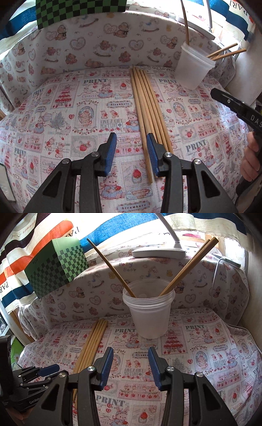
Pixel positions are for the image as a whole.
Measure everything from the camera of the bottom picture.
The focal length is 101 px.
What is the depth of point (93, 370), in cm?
7.3
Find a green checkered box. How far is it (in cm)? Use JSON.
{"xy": [56, 267], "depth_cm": 16.5}
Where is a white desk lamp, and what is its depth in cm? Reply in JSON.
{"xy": [158, 252], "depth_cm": 17.0}
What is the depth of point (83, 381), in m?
0.060
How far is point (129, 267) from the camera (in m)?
0.197
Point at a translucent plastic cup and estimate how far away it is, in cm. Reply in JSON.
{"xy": [149, 313], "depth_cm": 16.0}
